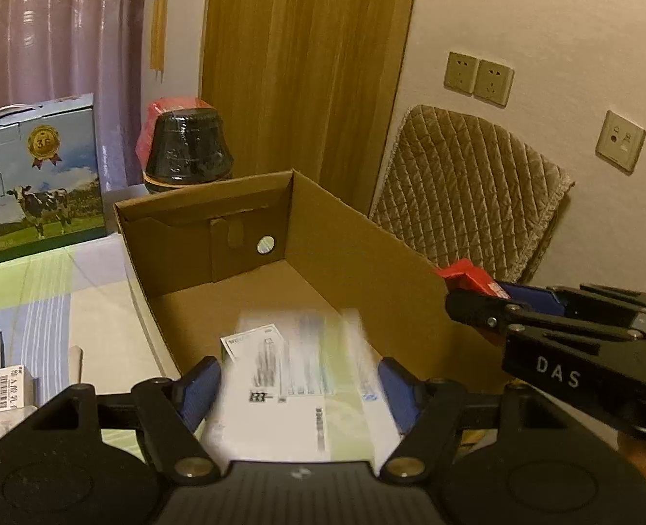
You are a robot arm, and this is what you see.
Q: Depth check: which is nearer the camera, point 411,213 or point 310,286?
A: Should be point 310,286.
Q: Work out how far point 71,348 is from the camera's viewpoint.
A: About 0.301 metres.
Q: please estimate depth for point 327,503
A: Somewhere near 0.051 metres.
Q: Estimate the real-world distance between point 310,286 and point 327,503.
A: Best guess: 0.401 metres.
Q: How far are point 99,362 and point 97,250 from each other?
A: Estimated: 0.206 metres.
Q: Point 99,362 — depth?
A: 0.301 metres from the camera.
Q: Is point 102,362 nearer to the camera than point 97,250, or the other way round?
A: It looks like point 102,362 is nearer.
